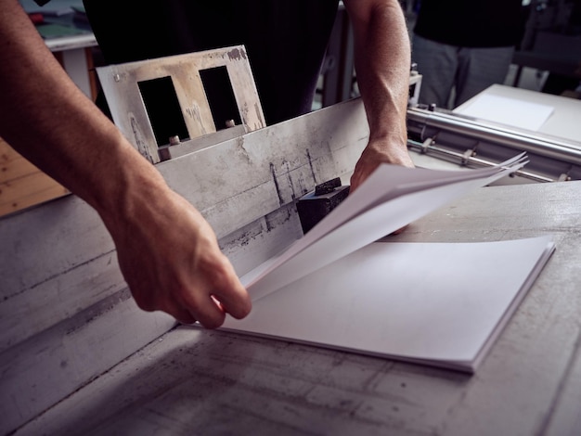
(1) What is the true 3D distance from the grey trousers at pixel column 457, row 70 to the white booklet at pixel column 395, row 277?
Solution: About 163.9 cm.
(2) How far back from the lens is the grey trousers at pixel column 457, row 70?
Solution: About 220.4 cm.
(3) How far into the scene is point column 336, row 358, counting from the camera?
Solution: About 65.6 cm.
(4) please estimate depth for point column 458, row 130
Solution: About 115.1 cm.
(5) Tell me the distance between the camera and the white booklet at pixel column 395, row 277.
Solution: About 73.3 cm.
(6) At what distance from the camera does point column 393, row 363 appear?
Solution: About 63.6 cm.
(7) What is the distance between point column 458, row 130 and point column 336, row 358, measured point to point?
Solution: About 63.1 cm.
